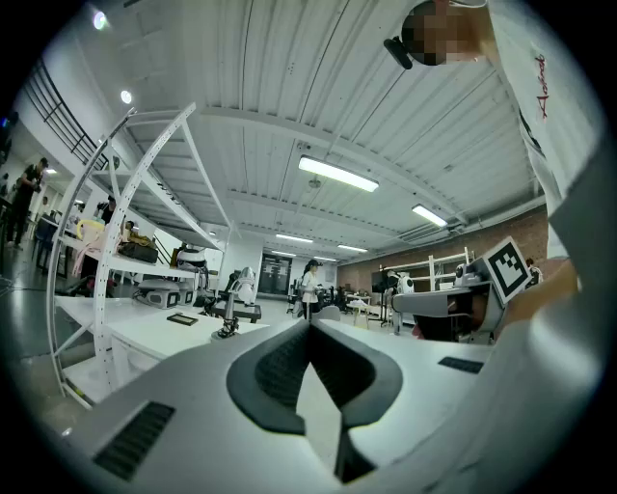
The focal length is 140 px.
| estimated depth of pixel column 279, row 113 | 1.3 meters |
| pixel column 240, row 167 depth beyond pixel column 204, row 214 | 0.4 meters |
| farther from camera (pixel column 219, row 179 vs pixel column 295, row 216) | pixel column 295, row 216 |
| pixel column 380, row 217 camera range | 3.4 meters |
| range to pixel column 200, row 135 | 1.5 meters |
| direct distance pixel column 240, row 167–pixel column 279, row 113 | 1.3 meters |
